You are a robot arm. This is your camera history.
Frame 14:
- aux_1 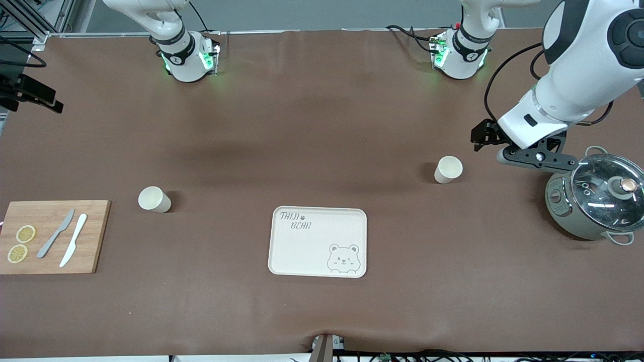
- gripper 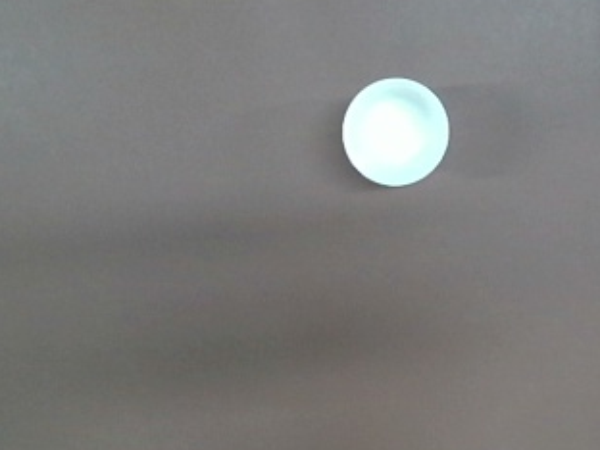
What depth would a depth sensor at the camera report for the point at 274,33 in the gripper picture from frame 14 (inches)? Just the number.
24.3
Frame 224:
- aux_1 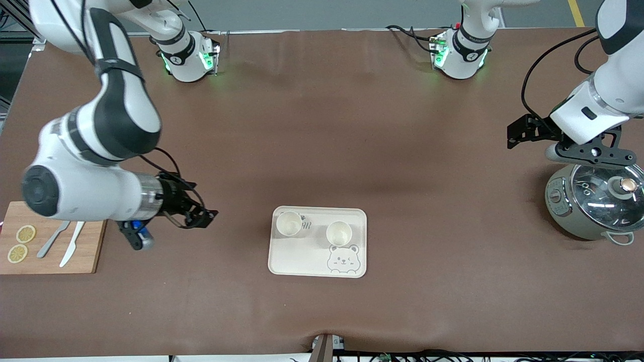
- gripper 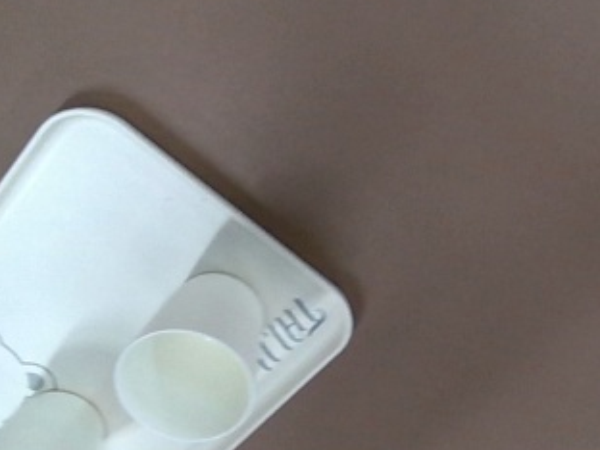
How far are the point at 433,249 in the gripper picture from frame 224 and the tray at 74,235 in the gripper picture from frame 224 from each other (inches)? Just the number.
8.6
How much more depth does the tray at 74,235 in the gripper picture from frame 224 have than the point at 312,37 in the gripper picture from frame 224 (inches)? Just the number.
2.8
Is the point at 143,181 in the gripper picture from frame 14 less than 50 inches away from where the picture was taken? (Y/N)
Y
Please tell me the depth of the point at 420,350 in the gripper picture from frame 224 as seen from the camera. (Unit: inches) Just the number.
19.1
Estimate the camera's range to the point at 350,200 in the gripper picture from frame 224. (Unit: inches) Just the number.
17.5
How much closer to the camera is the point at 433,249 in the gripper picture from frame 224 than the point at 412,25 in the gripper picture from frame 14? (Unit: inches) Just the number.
5.7
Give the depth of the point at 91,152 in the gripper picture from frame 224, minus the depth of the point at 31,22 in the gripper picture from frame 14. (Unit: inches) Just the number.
-7.8
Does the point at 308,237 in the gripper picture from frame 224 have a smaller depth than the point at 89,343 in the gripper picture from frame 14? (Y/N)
Y
